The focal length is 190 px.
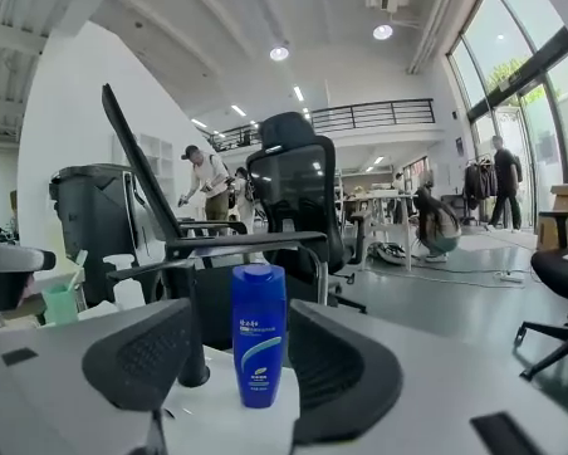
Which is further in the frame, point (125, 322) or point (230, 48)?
point (230, 48)

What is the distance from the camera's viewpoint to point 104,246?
87.1 cm

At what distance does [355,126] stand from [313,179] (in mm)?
5479

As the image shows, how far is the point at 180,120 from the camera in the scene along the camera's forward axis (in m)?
2.921

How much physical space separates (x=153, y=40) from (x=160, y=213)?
6.900 m

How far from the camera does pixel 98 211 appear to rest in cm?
81.9

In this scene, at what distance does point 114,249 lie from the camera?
0.933 metres

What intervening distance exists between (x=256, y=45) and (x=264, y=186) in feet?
20.478

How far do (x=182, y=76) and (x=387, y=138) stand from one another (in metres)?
6.662

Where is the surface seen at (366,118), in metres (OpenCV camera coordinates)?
(2.572, -3.131, 5.120)

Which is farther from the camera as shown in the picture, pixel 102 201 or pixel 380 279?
pixel 380 279

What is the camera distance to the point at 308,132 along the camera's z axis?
0.801 meters

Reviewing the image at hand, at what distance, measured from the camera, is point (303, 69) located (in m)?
4.816

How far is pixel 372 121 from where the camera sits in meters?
4.890

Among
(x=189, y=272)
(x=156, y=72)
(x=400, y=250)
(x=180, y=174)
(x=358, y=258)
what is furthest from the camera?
(x=156, y=72)

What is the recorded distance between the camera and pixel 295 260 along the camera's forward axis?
94.9 centimetres

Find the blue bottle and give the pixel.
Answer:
(259, 334)

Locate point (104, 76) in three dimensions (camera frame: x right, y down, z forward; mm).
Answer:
(-2323, -2069, 1367)
